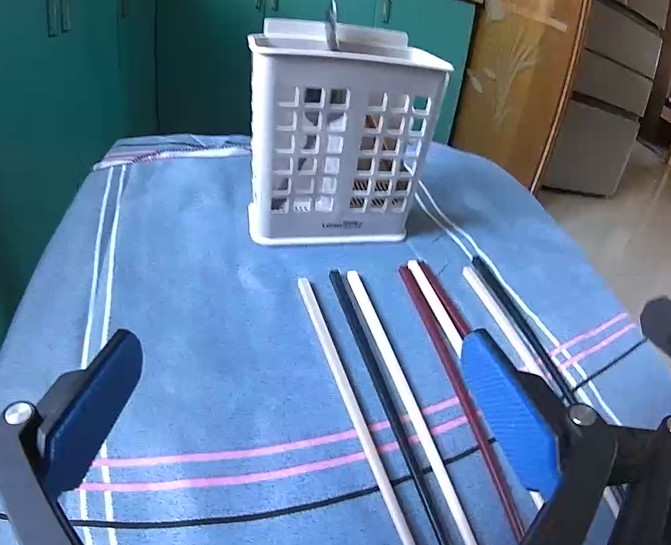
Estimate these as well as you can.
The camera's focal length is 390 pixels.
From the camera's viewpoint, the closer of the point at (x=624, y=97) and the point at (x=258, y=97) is the point at (x=258, y=97).
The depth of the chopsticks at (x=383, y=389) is 23.0 centimetres.
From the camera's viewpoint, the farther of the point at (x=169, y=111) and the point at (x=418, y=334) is the point at (x=169, y=111).
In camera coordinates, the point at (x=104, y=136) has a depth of 91.6 centimetres.
